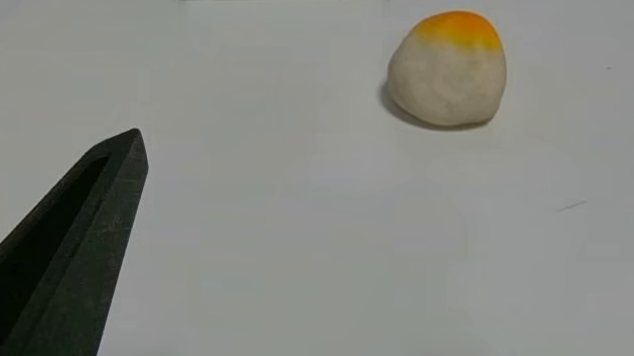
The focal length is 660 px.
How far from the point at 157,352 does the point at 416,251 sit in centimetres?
11.0

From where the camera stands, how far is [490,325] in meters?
0.240

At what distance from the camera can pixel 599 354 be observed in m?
0.229

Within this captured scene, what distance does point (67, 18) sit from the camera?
46.5cm

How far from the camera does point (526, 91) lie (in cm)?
37.1

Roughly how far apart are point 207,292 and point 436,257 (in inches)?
3.67

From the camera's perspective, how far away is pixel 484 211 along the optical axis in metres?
0.291

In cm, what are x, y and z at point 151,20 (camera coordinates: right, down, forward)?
(-11.4, -10.9, 45.8)

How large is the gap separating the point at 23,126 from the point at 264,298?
188 mm

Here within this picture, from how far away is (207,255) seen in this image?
27.5 centimetres

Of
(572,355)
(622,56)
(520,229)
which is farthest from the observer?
(622,56)

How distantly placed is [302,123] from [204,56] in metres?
0.098

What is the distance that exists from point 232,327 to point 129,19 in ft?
0.957

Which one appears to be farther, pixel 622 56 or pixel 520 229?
pixel 622 56

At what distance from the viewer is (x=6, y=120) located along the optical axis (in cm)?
36.2

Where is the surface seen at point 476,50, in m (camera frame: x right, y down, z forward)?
(0.078, -0.062, 0.319)

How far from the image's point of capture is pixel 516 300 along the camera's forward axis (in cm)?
25.0

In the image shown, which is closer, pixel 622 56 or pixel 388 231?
pixel 388 231

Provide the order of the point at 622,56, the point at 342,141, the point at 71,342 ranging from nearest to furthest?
the point at 71,342 → the point at 342,141 → the point at 622,56

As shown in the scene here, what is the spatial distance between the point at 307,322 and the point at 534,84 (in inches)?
8.37

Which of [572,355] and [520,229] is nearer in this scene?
[572,355]

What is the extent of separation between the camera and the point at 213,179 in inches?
12.45

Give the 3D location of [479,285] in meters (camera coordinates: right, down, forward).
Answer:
(0.064, 0.042, 0.257)
